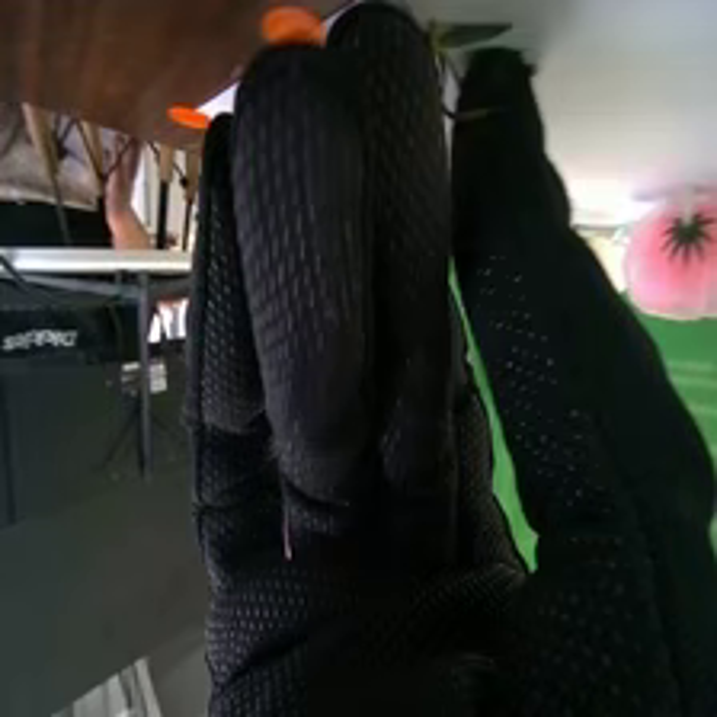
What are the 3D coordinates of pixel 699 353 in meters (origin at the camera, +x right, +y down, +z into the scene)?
(0.952, -0.004, 1.012)

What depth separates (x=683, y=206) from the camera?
0.580 ft

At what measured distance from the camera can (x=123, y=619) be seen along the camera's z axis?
2.342ft

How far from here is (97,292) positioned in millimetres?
642

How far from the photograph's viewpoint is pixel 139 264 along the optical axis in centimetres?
61.1

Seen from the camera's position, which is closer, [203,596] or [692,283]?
[692,283]

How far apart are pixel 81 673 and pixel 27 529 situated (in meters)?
0.179

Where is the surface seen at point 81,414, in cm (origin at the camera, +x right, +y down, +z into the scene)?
(-53.1, 6.2, 67.9)

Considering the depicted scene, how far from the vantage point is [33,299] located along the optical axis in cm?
64.2

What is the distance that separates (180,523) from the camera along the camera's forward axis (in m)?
0.782

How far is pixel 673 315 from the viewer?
0.179 meters

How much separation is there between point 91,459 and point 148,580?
0.179 metres

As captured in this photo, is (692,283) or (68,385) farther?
(68,385)

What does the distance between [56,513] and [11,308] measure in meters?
0.218

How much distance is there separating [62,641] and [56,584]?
0.200 feet

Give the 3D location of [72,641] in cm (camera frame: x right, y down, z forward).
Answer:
(-53.7, 29.8, 66.4)

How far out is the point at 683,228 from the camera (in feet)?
0.575

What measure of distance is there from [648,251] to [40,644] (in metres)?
0.905

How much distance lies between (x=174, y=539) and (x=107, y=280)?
332 mm

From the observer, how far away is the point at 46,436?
25.60 inches
